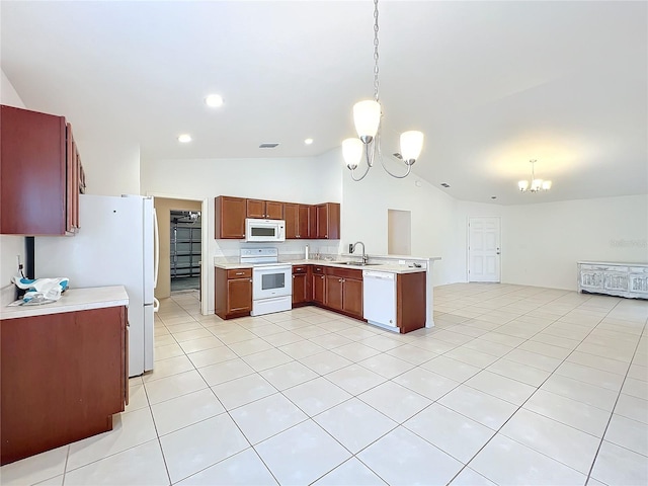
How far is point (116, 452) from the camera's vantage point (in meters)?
1.78

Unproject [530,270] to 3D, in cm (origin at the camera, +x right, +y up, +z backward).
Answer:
(571, -77, -815)

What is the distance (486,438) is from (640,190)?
764 centimetres

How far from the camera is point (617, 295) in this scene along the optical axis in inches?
261

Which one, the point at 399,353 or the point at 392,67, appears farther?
the point at 399,353

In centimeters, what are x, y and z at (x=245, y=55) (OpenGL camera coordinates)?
(-60, 143, -223)

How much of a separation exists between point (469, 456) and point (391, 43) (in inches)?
115

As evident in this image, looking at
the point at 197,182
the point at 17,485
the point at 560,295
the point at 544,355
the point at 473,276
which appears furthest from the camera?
the point at 473,276

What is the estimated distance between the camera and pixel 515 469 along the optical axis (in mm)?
1639

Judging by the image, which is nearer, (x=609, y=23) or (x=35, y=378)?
(x=35, y=378)

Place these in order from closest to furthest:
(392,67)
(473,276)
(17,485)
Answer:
(17,485)
(392,67)
(473,276)

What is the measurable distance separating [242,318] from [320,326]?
1352 mm

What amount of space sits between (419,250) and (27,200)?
7.24 metres

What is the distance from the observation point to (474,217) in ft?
28.9

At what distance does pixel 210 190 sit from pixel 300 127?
2.05m

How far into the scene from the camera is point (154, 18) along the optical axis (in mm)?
1747

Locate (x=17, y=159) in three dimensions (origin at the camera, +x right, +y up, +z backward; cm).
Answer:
(-187, 51, -179)

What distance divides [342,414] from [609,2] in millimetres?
3447

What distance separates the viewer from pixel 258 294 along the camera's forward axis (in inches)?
196

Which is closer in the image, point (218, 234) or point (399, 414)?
point (399, 414)

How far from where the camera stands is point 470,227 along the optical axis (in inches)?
348

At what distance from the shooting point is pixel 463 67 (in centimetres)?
279

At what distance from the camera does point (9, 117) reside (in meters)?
1.76
